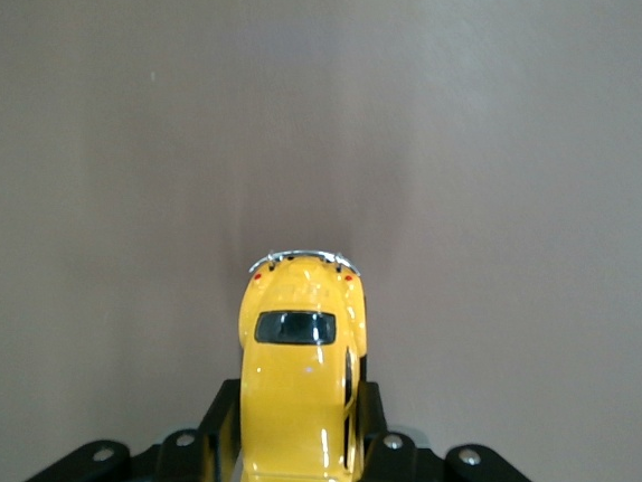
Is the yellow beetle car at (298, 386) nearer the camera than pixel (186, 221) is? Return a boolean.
true

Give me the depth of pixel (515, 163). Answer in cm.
Maybe 18.1 cm.

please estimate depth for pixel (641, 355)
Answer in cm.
18.7 cm from the camera.

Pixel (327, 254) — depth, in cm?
Approximately 18.2 cm.

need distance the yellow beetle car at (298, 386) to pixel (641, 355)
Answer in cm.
approx 16.0 cm

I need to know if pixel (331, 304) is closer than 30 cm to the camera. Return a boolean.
true

